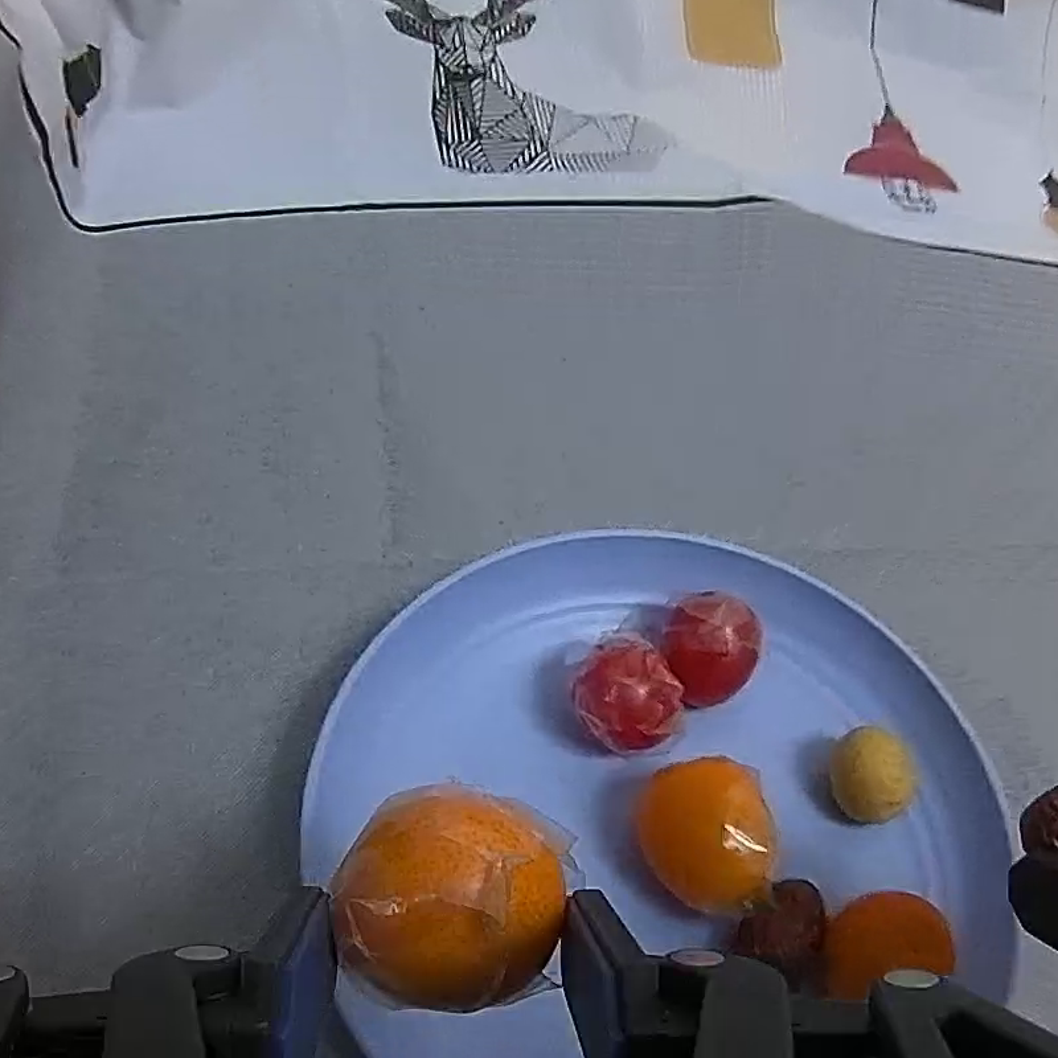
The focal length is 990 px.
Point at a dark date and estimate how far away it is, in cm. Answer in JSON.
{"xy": [788, 926], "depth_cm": 23.6}
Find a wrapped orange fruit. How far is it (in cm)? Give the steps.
Location: (705, 832)
Opposite edges: (643, 864), (774, 822)
Size in the image = √((774 - 643)² + (864 - 822)²) = 138 px
Physical size ≈ 3.6 cm
Distance from the camera = focal length × physical size / size in the image = 990 × 3.6 / 138 = 25.8 cm
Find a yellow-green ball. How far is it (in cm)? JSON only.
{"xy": [870, 771], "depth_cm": 26.3}
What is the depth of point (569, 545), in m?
0.29
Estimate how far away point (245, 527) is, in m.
0.31
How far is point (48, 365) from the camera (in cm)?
33.8
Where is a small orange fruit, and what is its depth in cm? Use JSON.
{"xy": [892, 943], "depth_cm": 22.5}
